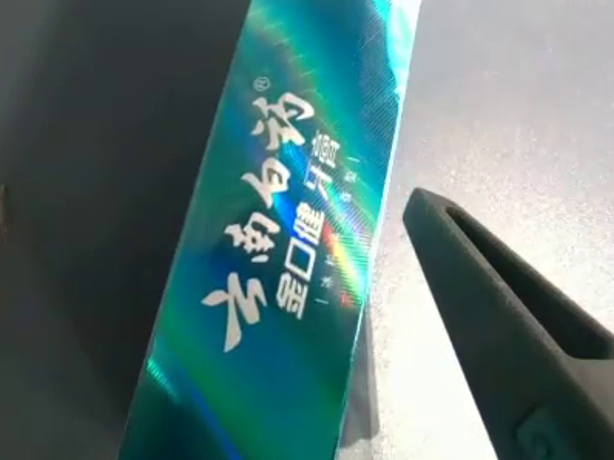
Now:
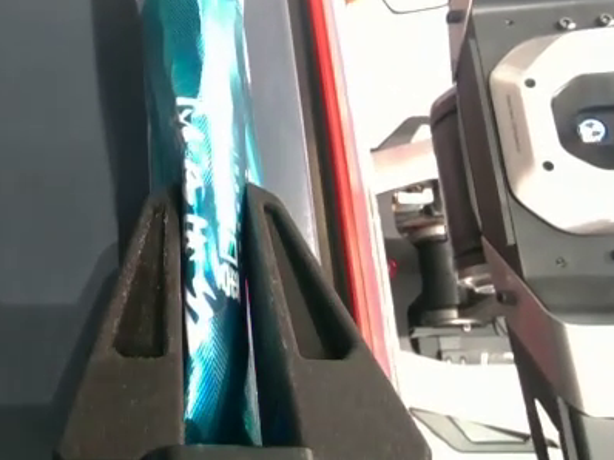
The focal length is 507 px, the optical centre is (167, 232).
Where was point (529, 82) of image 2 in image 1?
out of view
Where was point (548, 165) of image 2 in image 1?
out of view
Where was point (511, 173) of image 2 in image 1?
out of view
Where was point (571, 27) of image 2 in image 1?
out of view
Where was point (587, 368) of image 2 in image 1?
out of view
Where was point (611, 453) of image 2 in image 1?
out of view
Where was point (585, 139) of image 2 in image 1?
out of view
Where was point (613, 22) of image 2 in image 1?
out of view
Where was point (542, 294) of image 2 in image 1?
out of view
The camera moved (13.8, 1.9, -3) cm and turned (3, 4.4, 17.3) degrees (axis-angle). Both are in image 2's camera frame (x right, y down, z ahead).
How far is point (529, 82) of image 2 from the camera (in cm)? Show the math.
In image 1: out of view, so can't triangulate
Estimated depth ≈ 33.7 cm
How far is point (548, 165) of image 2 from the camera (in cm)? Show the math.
In image 1: out of view, so can't triangulate
Estimated depth ≈ 32.2 cm
